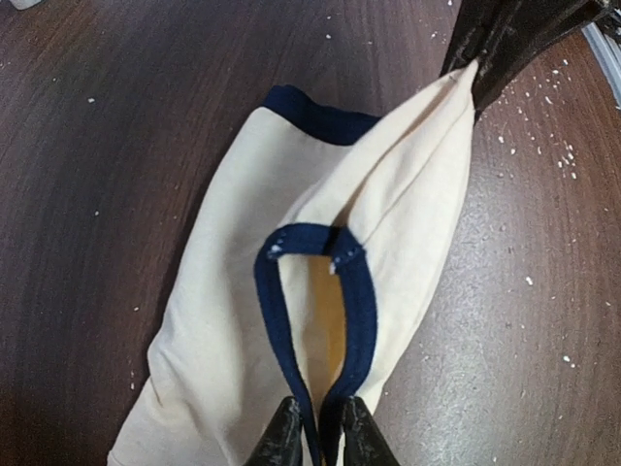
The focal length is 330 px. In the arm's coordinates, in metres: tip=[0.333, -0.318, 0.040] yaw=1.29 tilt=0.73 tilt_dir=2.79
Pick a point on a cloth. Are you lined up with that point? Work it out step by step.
Cloth: at (313, 259)
Spot straight below the gripper: (322, 412)
Error right in the image ≈ -0.004 m
Error up in the image ≈ 0.045 m
Image right, in the arm's axes = (cos(yaw), sin(yaw)) = (cos(1.29), sin(1.29)) = (0.277, 0.961)
Image up, in the arm's axes = (-sin(yaw), cos(yaw)) = (-0.961, 0.277)
Move = error right × image right + error up × image up = -0.004 × (0.277, 0.961) + 0.045 × (-0.961, 0.277) = (-0.044, 0.009) m
New position = tip + move = (0.333, -0.318) + (-0.044, 0.009) = (0.289, -0.309) m
Distance to move = √((-0.044)² + 0.009²) = 0.045 m
Lined up (within 0.02 m)? 0.045 ≥ 0.02, so no
